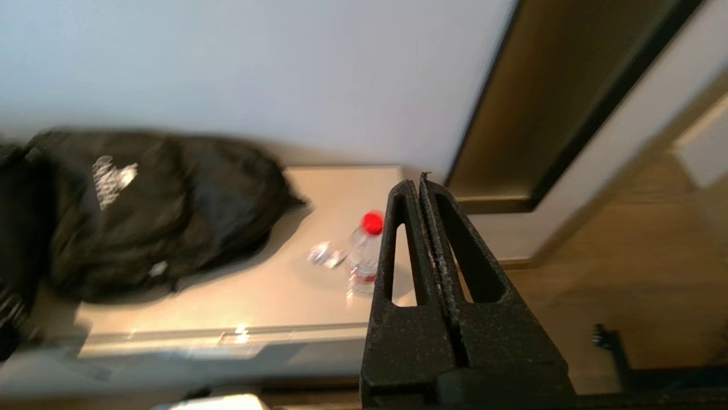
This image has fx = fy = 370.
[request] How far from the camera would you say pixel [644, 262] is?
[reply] 173.5 cm
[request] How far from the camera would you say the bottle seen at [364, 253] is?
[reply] 58.2 cm
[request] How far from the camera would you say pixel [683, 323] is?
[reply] 159.9 cm
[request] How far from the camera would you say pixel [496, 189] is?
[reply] 110.1 cm
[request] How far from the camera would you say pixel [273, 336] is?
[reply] 66.2 cm
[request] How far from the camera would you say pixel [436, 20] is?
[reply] 57.1 cm
